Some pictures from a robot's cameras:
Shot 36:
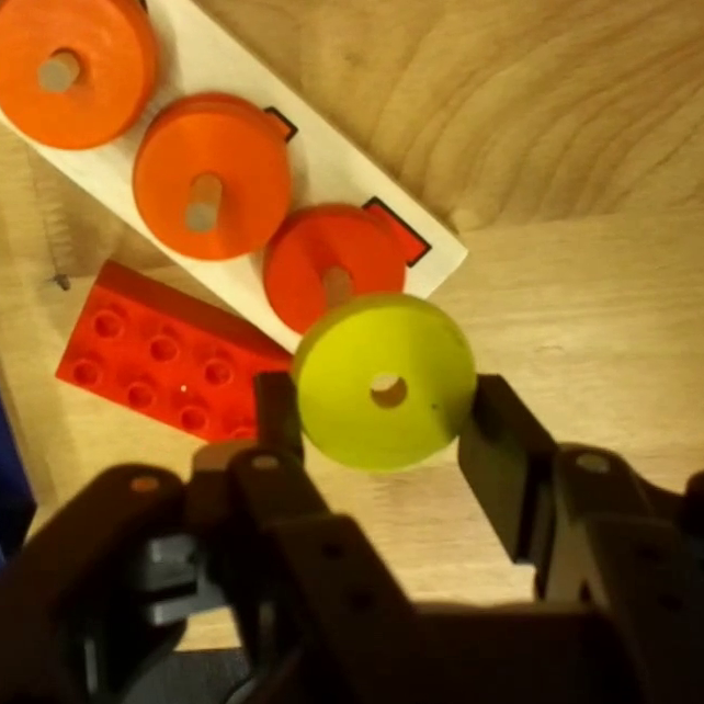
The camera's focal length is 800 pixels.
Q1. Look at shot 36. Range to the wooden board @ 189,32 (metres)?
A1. 0.193 m

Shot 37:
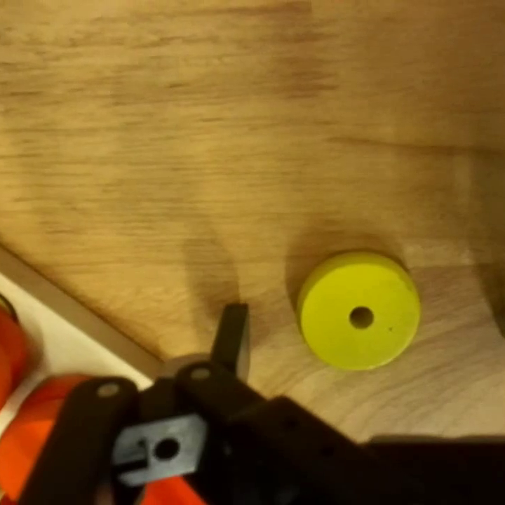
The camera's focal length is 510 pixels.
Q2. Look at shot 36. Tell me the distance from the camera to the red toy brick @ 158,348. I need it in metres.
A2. 0.222 m

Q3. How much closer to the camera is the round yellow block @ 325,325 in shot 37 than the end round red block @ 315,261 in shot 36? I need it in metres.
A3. 0.052 m

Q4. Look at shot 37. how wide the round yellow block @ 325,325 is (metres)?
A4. 0.036 m

